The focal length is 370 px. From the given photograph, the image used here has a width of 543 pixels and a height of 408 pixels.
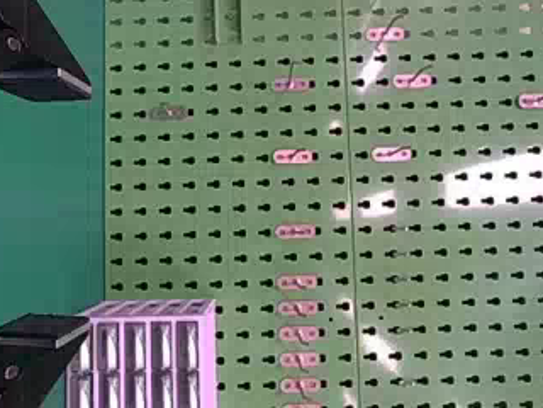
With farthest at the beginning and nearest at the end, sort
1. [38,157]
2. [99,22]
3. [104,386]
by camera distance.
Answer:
[99,22]
[104,386]
[38,157]

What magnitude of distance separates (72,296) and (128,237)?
16.4cm

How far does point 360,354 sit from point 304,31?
2.160 ft

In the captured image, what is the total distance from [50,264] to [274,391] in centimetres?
47.1

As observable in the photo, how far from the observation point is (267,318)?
0.719 metres

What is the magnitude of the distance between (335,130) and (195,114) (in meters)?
0.287

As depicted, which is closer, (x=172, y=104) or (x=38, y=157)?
(x=38, y=157)

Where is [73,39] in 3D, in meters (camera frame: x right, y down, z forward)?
(-0.346, -0.287, 0.621)

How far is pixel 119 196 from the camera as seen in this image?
2.373ft

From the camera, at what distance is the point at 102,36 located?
0.733 m

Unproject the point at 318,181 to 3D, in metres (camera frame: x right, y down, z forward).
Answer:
(0.095, -0.047, 0.759)

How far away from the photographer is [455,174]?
750mm

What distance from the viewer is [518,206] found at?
2.463ft

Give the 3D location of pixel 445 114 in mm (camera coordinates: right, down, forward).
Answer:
(352, -181, 758)

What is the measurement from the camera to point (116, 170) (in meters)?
0.727

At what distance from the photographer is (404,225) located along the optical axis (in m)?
0.740

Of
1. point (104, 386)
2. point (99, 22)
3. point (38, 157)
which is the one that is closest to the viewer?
point (38, 157)

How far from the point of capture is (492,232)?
74.5 centimetres

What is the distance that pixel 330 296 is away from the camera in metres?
0.726

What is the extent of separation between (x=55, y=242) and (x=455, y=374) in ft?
2.509

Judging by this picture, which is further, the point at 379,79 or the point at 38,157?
the point at 379,79

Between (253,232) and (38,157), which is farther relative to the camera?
(253,232)

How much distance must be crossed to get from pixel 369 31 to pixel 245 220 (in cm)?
46.3
